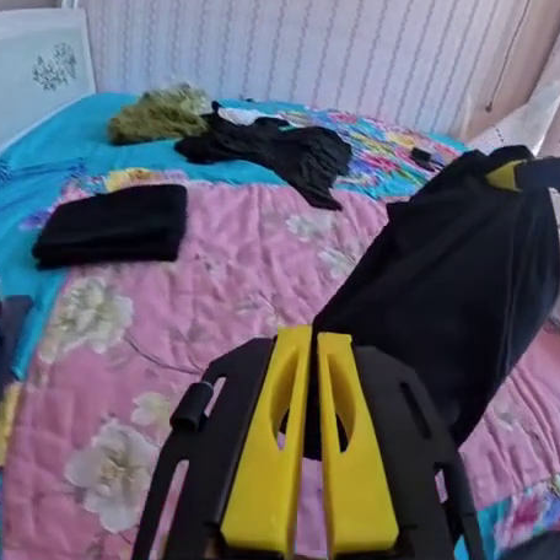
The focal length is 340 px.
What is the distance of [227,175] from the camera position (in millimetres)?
950

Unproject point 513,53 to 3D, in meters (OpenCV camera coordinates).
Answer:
(1.422, -1.528, 1.637)

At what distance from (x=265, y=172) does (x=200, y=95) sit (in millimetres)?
574

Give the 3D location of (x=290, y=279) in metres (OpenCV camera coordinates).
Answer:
(0.018, -0.001, 0.629)

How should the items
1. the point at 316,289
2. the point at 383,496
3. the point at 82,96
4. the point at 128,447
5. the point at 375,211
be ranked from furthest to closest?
the point at 82,96 > the point at 375,211 > the point at 316,289 > the point at 128,447 > the point at 383,496

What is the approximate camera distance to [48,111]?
3.829 feet

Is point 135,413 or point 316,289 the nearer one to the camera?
point 135,413

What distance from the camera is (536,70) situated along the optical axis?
5.565ft

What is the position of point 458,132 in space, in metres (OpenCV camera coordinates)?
(1.147, -1.021, 2.002)

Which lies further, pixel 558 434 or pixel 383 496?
pixel 558 434

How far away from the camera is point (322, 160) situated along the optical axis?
3.650 feet

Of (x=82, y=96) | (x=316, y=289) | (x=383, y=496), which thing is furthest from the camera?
(x=82, y=96)

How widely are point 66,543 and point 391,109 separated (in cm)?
227.3

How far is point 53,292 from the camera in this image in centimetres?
53.3

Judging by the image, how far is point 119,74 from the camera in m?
1.572

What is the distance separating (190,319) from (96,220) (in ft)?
0.973

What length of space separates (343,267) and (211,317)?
0.969ft

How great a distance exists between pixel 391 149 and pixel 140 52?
1.355m

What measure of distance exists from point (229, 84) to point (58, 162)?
1.124 meters

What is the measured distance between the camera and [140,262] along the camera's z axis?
0.613 metres

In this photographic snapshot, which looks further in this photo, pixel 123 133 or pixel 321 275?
pixel 123 133

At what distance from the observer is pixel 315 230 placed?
78.0 cm

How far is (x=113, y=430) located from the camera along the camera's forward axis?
0.359m
